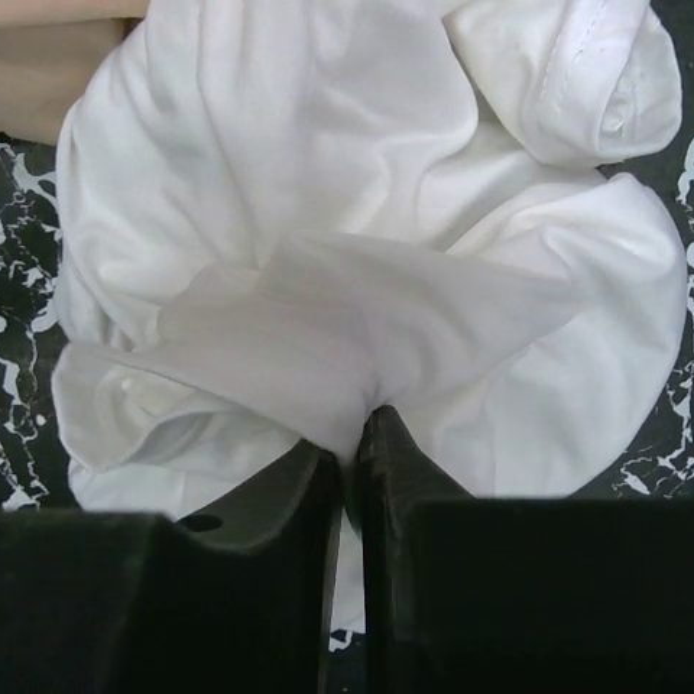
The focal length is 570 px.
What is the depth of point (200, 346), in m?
0.143
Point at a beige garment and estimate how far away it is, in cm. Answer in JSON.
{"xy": [7, 64], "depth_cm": 17.0}
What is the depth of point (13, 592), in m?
0.031
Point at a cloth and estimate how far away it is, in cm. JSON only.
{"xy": [336, 208], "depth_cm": 16.7}
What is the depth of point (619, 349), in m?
0.185
